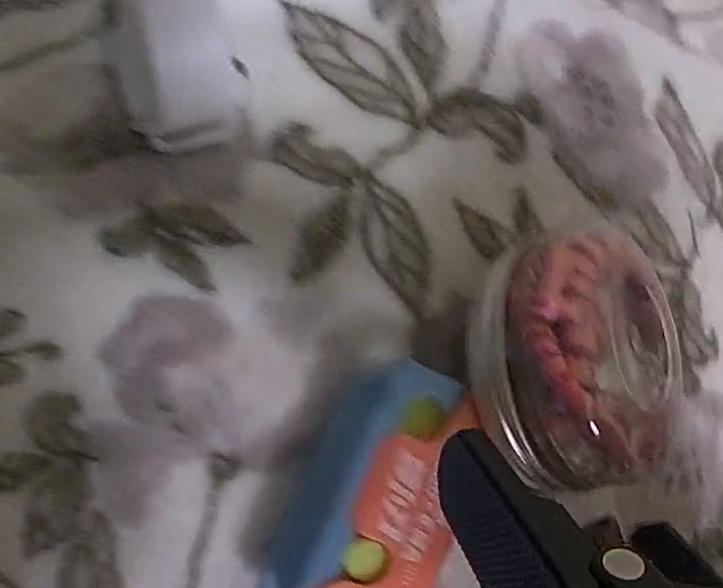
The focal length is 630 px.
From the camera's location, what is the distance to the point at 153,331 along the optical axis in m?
0.153

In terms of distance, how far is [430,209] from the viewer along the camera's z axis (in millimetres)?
184

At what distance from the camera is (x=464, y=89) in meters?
0.198

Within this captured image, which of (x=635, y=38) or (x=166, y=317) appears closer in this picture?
(x=166, y=317)

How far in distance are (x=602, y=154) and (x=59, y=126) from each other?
0.591 feet

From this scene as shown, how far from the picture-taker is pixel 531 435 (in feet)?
0.464

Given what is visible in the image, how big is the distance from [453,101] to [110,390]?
13.6 centimetres

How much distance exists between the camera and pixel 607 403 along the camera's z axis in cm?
14.6

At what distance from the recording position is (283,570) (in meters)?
0.139

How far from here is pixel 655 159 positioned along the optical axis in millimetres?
218

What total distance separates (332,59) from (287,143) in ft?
0.114

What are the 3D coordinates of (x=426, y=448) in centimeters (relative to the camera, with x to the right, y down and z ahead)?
(1.6, 3.6, 14.7)

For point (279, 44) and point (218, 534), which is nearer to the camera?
point (218, 534)

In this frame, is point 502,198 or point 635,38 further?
point 635,38

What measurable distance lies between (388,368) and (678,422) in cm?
11.9

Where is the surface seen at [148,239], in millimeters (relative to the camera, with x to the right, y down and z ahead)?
(-56, -14, 157)

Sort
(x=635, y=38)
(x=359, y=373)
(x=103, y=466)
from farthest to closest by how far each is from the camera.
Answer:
(x=635, y=38), (x=359, y=373), (x=103, y=466)

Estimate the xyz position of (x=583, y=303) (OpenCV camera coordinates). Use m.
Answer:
(0.055, 0.003, 0.148)

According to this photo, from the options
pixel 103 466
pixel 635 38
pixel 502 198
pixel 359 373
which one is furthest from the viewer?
pixel 635 38

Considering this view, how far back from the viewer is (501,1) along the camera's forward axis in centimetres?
21.0

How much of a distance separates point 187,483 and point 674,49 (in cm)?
25.4

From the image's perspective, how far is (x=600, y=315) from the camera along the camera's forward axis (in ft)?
0.491

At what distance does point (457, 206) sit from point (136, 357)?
10.3 centimetres
